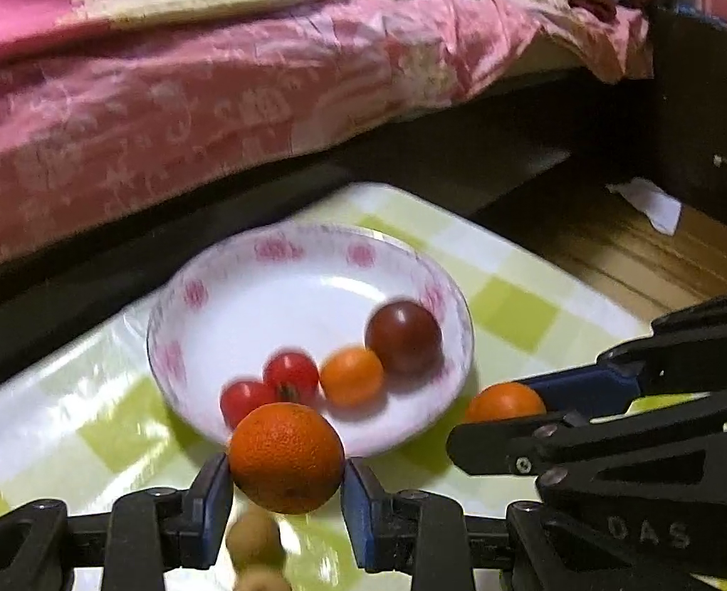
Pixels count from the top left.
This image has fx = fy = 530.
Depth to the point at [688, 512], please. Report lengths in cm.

Approximately 7.8 cm.

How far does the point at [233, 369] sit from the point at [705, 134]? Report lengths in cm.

Approximately 133.8 cm.

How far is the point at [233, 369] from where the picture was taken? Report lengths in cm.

Approximately 29.3 cm.

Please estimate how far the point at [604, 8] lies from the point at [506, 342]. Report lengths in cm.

Approximately 98.9 cm.

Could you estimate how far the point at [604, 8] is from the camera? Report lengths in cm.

Approximately 93.7 cm.

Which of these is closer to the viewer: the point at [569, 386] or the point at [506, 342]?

The point at [569, 386].

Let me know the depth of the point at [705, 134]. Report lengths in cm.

Approximately 110.4 cm.

